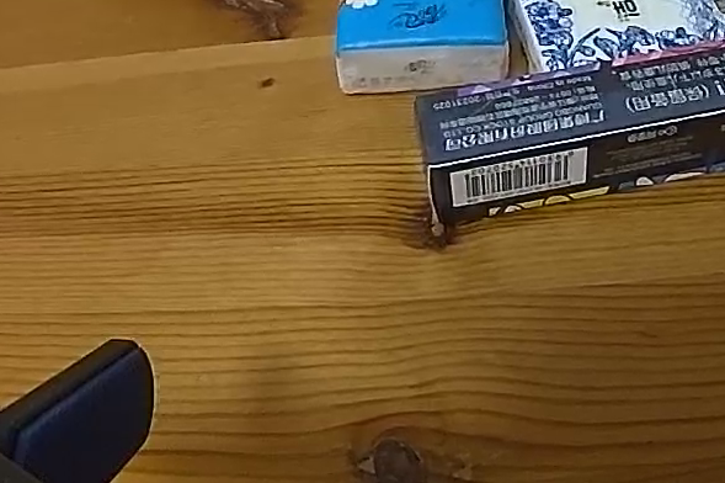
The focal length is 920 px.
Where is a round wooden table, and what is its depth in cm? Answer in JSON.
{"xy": [88, 191], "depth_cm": 24.7}
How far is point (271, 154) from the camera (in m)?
0.251
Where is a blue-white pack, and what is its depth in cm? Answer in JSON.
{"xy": [617, 6], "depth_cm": 25.0}
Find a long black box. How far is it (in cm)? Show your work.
Position in the image: (629, 129)
Endpoints: (618, 64), (645, 186)
Size in pixels = √((645 - 618)² + (186 - 64)²) = 125 px
Real size ≈ 3.2 cm
Depth = focal length · real size / size in pixels = 920 · 3.2 / 125 = 23.6 cm
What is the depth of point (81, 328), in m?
0.217
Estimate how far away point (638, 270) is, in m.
0.219
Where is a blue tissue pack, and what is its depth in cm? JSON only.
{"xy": [414, 6], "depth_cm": 25.6}
